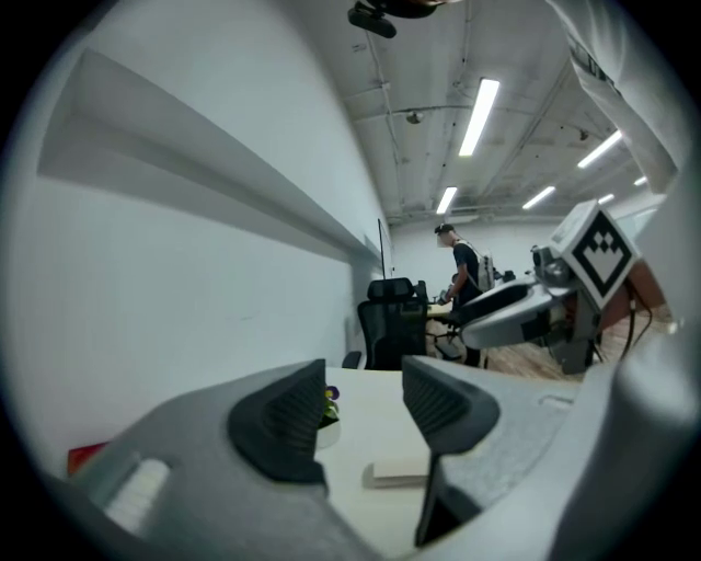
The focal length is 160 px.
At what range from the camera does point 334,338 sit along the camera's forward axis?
1006 millimetres

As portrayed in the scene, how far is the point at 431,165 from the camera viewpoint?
7.614 feet

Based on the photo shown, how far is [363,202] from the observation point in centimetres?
148.3

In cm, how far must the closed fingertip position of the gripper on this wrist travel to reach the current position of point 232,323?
46.1

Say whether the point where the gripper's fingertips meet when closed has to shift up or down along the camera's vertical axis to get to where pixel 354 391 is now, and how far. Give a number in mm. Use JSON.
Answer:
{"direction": "down", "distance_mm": 316}

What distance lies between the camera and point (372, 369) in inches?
40.16

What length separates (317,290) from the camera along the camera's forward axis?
0.861 meters

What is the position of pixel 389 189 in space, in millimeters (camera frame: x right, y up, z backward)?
(620, 1676, -2783)

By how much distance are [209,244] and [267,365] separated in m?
0.421

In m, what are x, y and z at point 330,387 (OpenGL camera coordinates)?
(-0.052, -0.222, -0.306)

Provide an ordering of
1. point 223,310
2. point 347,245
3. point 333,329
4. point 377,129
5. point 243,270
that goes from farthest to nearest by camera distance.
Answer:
point 377,129, point 347,245, point 333,329, point 243,270, point 223,310

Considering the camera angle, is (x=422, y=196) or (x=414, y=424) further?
(x=422, y=196)

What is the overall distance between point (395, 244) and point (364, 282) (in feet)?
8.860

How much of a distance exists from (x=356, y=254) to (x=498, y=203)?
4145 millimetres

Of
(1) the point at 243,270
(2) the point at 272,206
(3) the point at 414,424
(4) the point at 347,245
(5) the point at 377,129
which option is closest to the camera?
(3) the point at 414,424

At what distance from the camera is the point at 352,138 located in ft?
4.414

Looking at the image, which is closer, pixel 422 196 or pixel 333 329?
pixel 333 329

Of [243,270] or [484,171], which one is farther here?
[484,171]

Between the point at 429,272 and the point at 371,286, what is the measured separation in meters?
3.210

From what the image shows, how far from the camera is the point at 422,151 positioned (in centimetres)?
202.2

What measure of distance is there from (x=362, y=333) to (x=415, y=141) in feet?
8.496

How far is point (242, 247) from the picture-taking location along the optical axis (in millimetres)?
448

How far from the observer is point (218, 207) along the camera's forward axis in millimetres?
364

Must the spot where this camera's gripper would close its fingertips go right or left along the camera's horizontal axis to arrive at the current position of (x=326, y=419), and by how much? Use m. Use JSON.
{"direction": "left", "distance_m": 0.070}

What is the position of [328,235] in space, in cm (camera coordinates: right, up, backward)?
(-17.3, 28.4, -101.1)

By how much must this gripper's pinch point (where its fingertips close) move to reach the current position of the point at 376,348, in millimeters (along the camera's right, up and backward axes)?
(133, -416, -965)

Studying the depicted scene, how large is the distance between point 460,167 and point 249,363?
3.654 m
